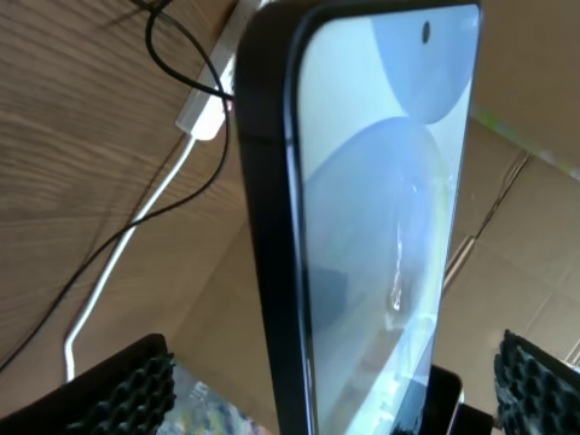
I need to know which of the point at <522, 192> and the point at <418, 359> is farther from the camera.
point at <522, 192>
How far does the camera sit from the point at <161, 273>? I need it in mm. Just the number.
656
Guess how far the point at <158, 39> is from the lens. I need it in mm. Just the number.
357
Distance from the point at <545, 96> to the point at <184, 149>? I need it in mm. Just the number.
537
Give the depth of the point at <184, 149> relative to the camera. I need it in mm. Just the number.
487
